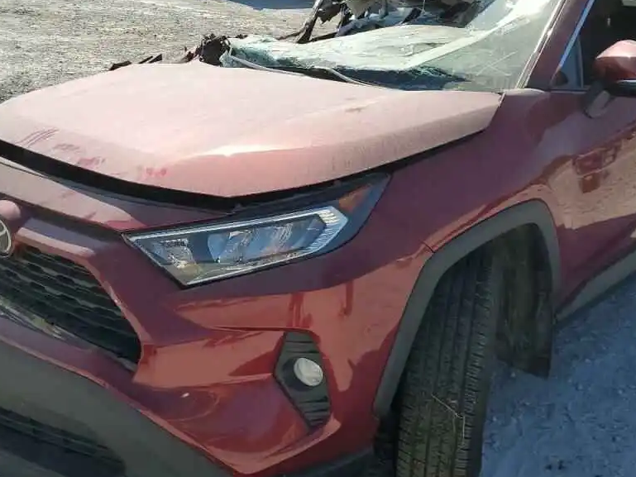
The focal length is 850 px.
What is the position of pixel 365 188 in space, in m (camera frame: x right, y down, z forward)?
(0.12, -0.13, 2.19)

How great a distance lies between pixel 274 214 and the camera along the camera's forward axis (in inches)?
82.7

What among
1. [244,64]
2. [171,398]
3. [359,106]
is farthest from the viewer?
[244,64]

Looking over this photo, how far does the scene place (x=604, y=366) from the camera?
3.62 m

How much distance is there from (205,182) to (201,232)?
0.14 m

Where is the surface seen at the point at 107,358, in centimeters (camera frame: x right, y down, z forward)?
(-51, 29, 208)

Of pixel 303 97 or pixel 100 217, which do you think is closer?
pixel 100 217

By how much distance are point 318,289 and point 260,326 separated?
0.16 m

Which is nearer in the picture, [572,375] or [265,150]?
[265,150]

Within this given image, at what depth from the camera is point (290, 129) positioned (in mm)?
2365

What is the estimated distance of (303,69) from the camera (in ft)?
10.4

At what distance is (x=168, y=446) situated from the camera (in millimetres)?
2040

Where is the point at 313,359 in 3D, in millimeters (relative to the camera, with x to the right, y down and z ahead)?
(-10, 299, 2127)

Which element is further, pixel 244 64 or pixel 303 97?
pixel 244 64

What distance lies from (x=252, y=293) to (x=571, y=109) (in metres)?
1.41

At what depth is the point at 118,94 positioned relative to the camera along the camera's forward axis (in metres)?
2.84

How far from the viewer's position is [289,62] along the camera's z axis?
3.24 meters

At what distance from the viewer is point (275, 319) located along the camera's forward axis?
2.05 meters

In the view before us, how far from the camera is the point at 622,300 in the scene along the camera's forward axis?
428 cm

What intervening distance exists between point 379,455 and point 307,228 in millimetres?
968

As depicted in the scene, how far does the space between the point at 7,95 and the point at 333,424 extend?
6.05 meters

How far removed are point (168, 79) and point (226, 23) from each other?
32.6 feet

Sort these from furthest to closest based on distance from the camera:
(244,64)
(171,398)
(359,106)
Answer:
(244,64)
(359,106)
(171,398)
